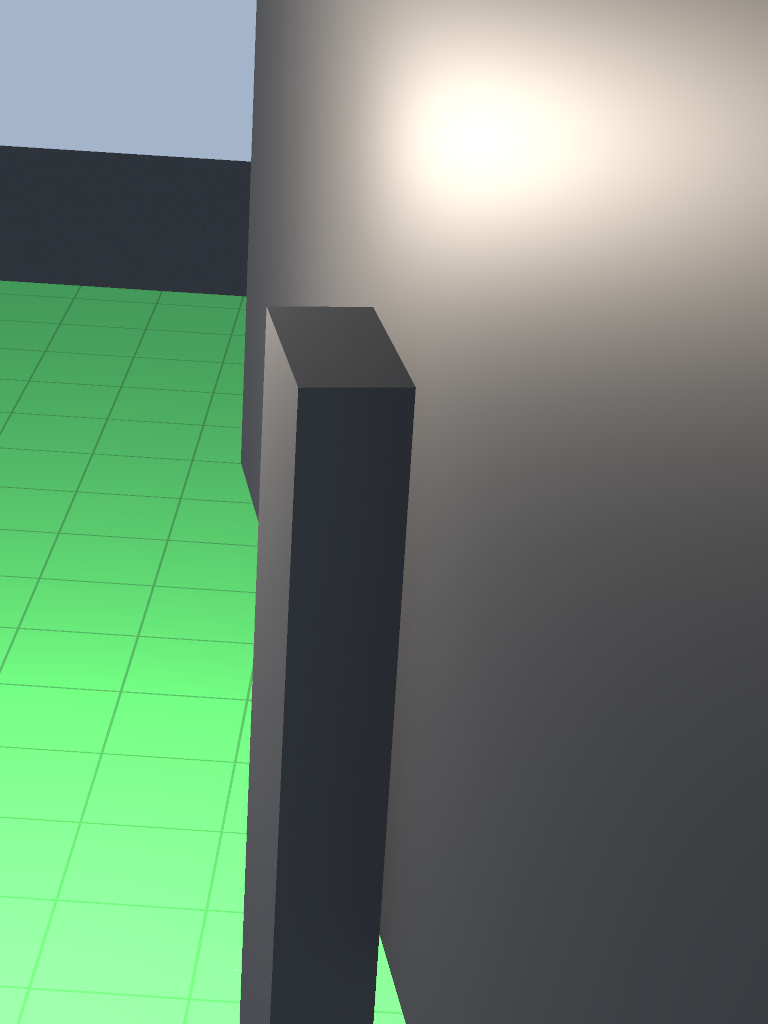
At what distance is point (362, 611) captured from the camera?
484 millimetres

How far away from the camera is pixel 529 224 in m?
0.37

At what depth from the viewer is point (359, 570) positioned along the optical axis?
48.0 centimetres

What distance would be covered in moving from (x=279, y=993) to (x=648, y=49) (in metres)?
0.28

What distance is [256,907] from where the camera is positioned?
0.55 m

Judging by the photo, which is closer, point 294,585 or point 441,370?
point 441,370

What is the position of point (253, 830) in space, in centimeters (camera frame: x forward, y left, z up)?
(55.1, 3.2, -7.9)

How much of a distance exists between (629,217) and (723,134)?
4.1 centimetres

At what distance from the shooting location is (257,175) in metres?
0.74

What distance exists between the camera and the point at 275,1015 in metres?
0.52

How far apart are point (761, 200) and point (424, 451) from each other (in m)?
0.21

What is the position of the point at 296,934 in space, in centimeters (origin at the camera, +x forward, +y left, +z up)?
(51.5, 2.0, -9.8)

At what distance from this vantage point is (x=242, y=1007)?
0.58 m

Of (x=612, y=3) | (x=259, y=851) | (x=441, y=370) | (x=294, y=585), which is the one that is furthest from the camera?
(x=259, y=851)

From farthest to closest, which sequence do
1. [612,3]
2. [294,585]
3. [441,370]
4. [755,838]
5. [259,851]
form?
[259,851] > [294,585] > [441,370] > [612,3] > [755,838]

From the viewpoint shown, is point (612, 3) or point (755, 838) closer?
point (755, 838)

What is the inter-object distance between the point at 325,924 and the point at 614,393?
227 mm

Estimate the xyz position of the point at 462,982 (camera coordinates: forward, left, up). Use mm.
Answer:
(435, -15, -92)

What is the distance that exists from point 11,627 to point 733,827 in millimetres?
734

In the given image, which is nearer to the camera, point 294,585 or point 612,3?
point 612,3

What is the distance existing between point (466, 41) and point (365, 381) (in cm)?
8.0

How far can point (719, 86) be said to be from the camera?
10.87 inches

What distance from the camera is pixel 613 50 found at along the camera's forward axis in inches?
12.68
